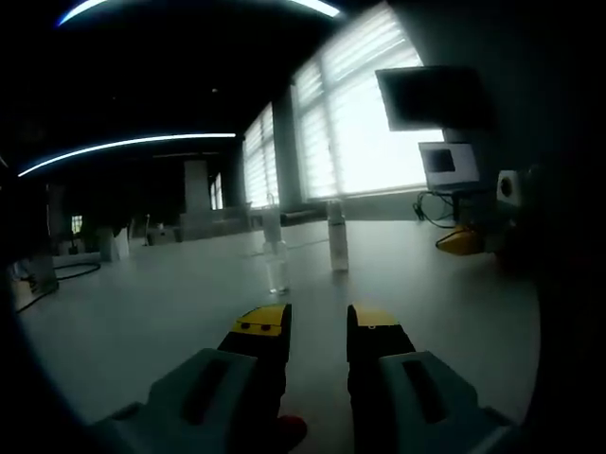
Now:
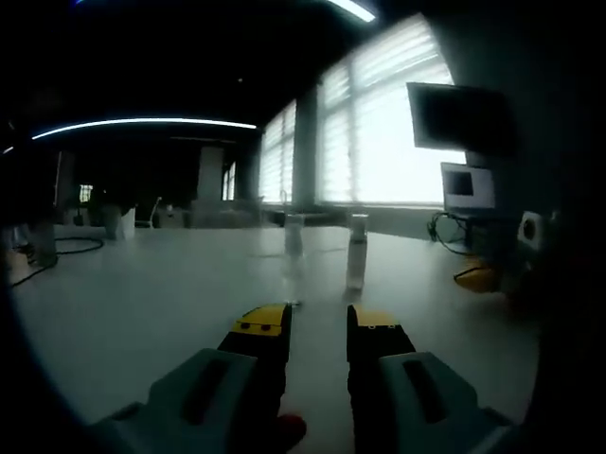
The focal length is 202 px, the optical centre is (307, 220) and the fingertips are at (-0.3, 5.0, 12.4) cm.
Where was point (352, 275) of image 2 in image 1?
[336, 257]
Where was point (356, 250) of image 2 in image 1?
[336, 232]
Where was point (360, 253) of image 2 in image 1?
[339, 234]
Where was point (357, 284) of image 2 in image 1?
[342, 265]
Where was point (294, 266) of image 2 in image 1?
[275, 254]
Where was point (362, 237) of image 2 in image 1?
[340, 220]
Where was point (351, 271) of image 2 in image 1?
[335, 254]
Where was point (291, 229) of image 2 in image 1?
[266, 219]
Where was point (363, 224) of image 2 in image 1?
[338, 206]
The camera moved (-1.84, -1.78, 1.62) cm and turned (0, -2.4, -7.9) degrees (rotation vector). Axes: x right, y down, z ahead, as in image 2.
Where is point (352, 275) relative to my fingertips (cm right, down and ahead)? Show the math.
Same point in image 1: (336, 257)
Lens distortion: too large to triangulate
Depth ≈ 31.0 cm
Right of the camera ≈ 7.2 cm
Down from the camera ≈ 9.0 cm
Offset = (right, down, depth) − fingertips = (7.2, 9.0, 31.0) − (-0.3, 5.0, 12.4) = (7.5, 4.0, 18.6) cm
If I closed now, would that point be between the fingertips? no
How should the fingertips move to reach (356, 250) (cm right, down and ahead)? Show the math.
Same point in image 1: (336, 232)
Lens distortion: too large to triangulate
Depth ≈ 30.4 cm
Right of the camera ≈ 7.6 cm
Down from the camera ≈ 4.7 cm
Offset = (right, down, depth) − fingertips = (7.6, 4.7, 30.4) − (-0.3, 5.0, 12.4) = (7.9, -0.3, 18.0) cm
If I closed now, would that point be between the fingertips? no
